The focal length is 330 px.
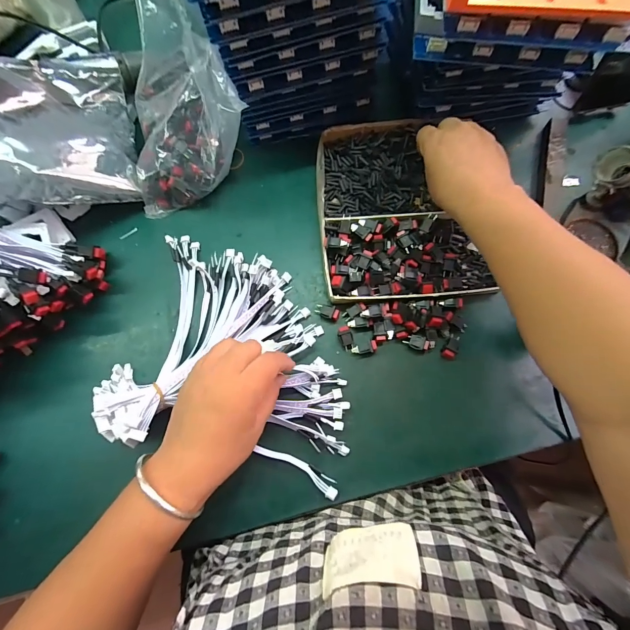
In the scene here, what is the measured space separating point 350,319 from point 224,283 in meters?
0.14

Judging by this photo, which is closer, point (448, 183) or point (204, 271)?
point (448, 183)

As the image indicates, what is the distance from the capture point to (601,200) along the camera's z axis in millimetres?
350

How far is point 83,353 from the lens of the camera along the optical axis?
1.165ft

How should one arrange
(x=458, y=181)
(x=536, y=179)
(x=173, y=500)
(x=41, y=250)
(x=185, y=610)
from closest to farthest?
1. (x=185, y=610)
2. (x=173, y=500)
3. (x=458, y=181)
4. (x=41, y=250)
5. (x=536, y=179)

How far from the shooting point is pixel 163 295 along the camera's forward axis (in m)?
0.36

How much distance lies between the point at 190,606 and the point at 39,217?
390 millimetres

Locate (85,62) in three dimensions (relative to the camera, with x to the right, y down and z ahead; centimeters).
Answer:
(-25.0, -27.5, 35.5)

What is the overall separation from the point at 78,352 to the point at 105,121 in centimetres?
25.7

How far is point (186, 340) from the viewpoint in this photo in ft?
1.11

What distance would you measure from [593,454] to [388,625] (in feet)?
0.55

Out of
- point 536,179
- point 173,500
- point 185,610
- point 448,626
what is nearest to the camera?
point 448,626

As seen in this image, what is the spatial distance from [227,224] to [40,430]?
292 millimetres

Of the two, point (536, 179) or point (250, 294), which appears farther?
point (536, 179)

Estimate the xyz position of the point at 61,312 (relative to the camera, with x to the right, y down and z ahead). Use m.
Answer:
(-0.265, -0.003, 0.341)

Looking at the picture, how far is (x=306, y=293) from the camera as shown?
356mm

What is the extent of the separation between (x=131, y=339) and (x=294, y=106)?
314 mm

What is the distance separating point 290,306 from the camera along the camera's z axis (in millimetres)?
344

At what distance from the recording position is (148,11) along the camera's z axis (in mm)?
288

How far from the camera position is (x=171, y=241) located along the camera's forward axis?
36.2 centimetres

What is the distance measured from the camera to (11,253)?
31.6cm

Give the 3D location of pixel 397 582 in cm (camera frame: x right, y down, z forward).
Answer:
(4.7, 15.1, 18.4)

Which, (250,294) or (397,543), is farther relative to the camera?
(250,294)
